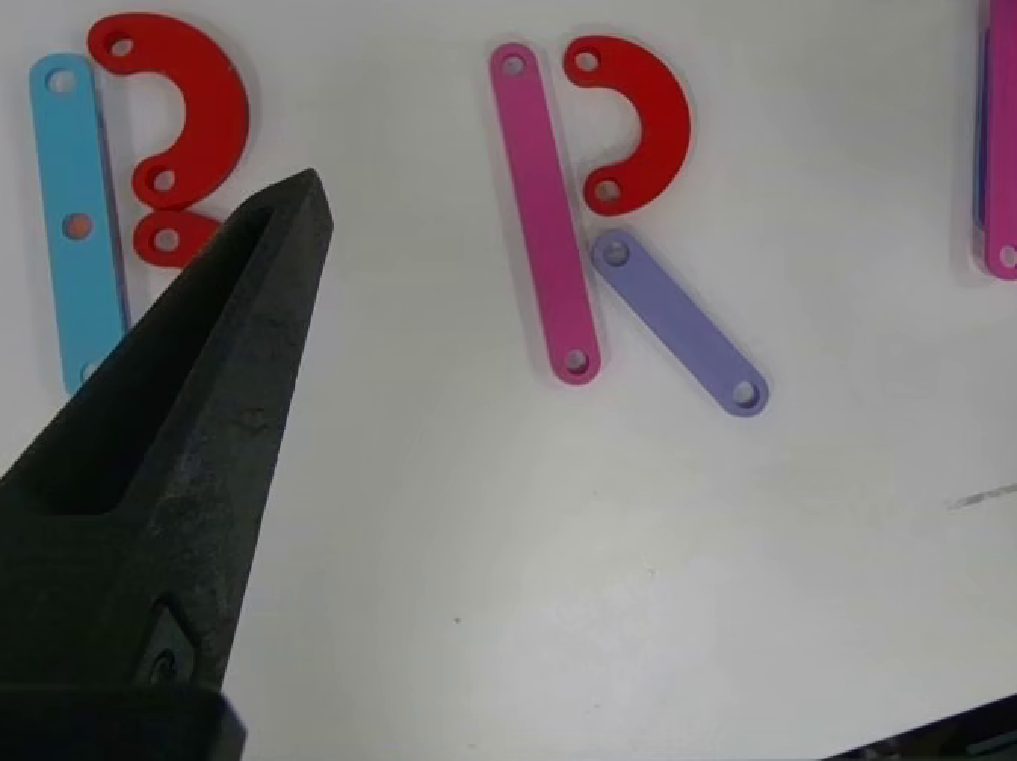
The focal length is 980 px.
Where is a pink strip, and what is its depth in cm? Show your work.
Pixel: (513, 62)
Edge pixels: (510, 45), (581, 384)
Span in pixels = √((581 - 510)² + (384 - 45)²) = 346 px
True span ≈ 13.0 cm
Depth = focal length · true span / span in pixels = 980 · 13.0 / 346 = 36.8 cm
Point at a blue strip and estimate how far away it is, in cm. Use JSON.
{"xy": [77, 191], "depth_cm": 33.0}
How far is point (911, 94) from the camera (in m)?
0.394
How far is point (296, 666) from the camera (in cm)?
33.1
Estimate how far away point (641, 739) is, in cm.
34.5
